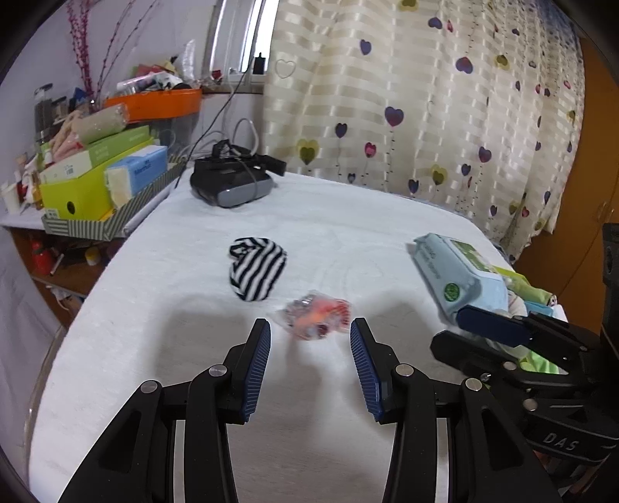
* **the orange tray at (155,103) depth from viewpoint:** 0.40 m.
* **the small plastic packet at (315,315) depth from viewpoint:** 0.21 m.
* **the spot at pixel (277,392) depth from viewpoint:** 0.17 m.
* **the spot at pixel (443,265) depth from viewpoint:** 0.28 m.
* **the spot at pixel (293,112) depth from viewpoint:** 0.52 m.
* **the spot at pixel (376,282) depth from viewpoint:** 0.29 m.
